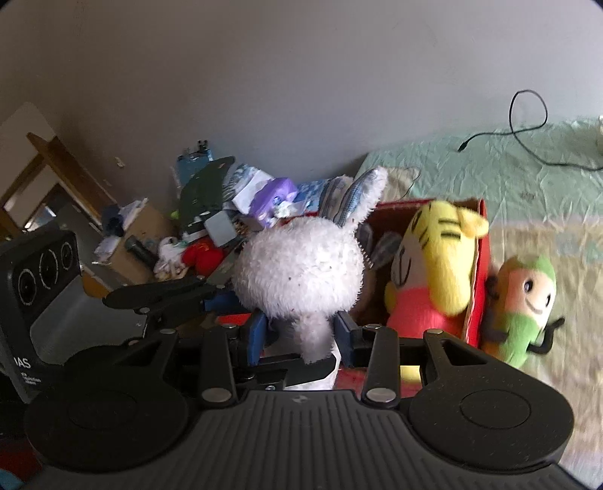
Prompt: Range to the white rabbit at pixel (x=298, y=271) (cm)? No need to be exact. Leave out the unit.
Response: 13

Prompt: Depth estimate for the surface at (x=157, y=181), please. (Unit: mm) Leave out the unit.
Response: 1397

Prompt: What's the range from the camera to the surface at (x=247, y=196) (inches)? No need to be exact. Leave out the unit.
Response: 30

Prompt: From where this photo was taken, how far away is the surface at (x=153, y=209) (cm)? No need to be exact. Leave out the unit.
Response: 119

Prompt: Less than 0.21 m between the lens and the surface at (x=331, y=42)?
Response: Nope.

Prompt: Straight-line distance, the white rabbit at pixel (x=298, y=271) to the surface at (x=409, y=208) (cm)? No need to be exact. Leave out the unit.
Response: 20

